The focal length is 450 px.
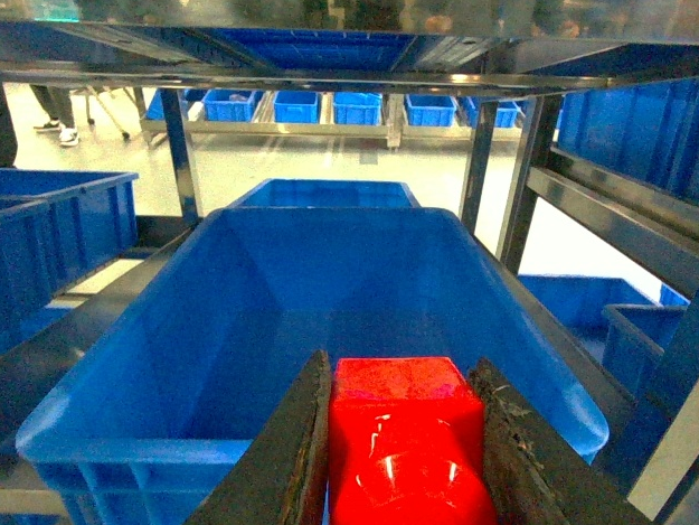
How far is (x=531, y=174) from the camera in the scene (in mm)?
949

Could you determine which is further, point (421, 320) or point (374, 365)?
point (421, 320)

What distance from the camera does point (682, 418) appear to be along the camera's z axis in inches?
12.68

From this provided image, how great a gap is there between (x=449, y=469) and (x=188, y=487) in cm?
20.1

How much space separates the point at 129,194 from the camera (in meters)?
1.04

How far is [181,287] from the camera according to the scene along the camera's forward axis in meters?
0.45

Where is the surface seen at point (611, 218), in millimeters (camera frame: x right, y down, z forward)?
(403, -67, 688)

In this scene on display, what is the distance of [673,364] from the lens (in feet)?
1.10

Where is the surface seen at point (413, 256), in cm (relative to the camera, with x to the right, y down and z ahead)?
(9.1, -0.8, 64.9)

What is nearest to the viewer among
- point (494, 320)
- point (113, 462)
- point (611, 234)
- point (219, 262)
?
point (113, 462)

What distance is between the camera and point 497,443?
76mm

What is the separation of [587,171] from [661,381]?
0.56m

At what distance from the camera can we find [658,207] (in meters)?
0.61

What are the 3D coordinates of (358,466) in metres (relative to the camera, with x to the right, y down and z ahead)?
(0.001, 0.034, 0.074)

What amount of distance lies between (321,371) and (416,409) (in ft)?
0.07

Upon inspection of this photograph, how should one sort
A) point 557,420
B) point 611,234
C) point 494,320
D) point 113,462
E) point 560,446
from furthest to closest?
point 611,234 > point 494,320 > point 557,420 > point 113,462 > point 560,446

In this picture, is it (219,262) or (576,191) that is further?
(576,191)

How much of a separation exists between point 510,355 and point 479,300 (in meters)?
0.10

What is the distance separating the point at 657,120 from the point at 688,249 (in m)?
0.25

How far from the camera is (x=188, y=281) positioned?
465 mm

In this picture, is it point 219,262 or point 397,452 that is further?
point 219,262

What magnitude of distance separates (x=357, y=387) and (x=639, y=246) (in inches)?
26.11

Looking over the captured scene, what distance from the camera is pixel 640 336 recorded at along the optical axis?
2.224 feet
